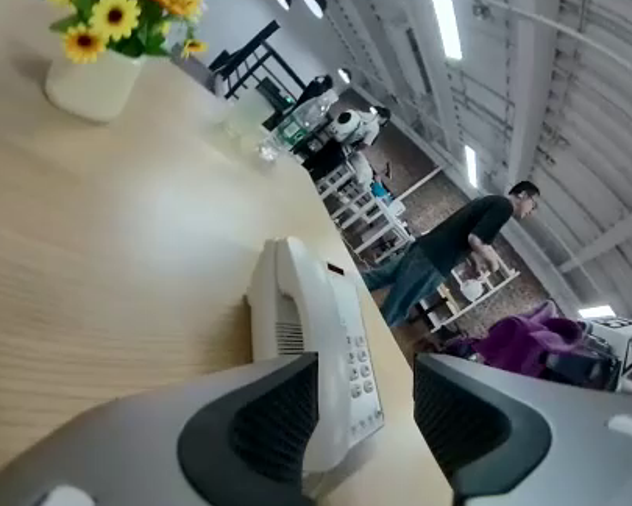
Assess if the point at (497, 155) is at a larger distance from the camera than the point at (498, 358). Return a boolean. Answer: True
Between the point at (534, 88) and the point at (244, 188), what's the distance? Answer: 280.6 centimeters
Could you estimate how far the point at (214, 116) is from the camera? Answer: 47.3 centimeters
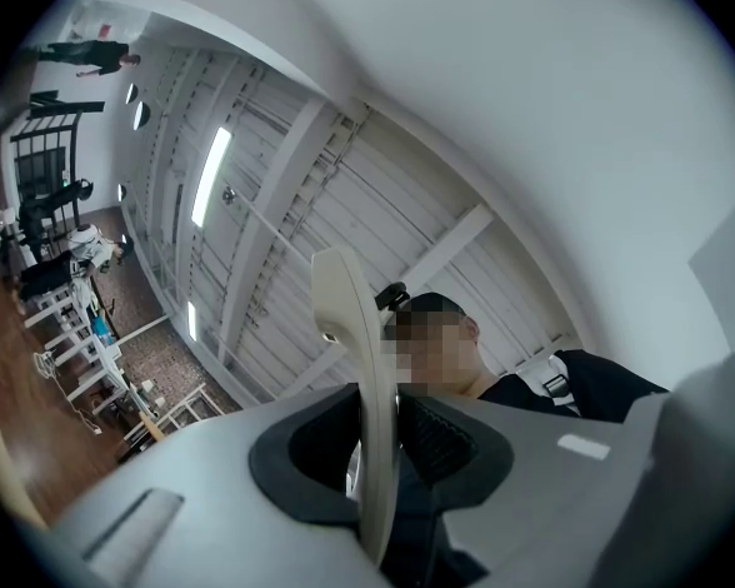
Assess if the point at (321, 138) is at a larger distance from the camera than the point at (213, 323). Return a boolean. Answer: False
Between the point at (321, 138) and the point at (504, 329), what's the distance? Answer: 272.4 centimeters
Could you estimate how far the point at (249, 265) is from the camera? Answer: 227.3 centimeters
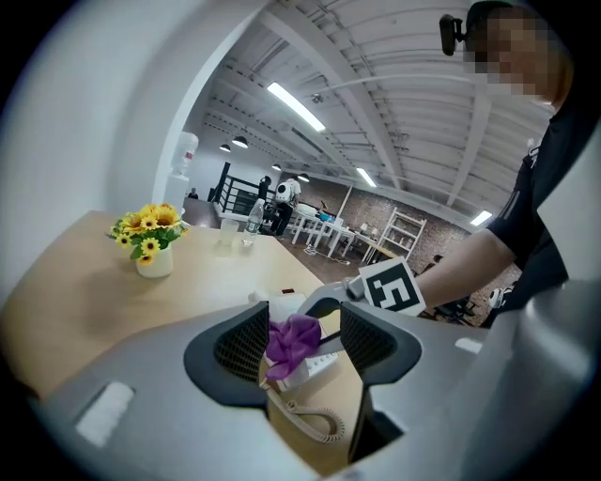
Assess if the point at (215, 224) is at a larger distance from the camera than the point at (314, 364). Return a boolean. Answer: True
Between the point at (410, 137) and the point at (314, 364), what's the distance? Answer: 344.9 centimeters
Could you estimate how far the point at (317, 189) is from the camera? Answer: 570.1 centimeters
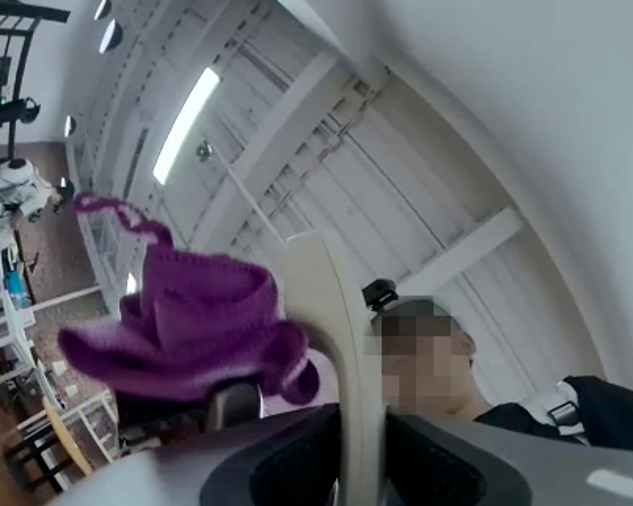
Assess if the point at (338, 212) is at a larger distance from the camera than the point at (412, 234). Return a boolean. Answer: True
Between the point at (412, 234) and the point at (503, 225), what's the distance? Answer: 67.9 centimeters
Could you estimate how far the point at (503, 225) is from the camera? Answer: 124.7 centimeters
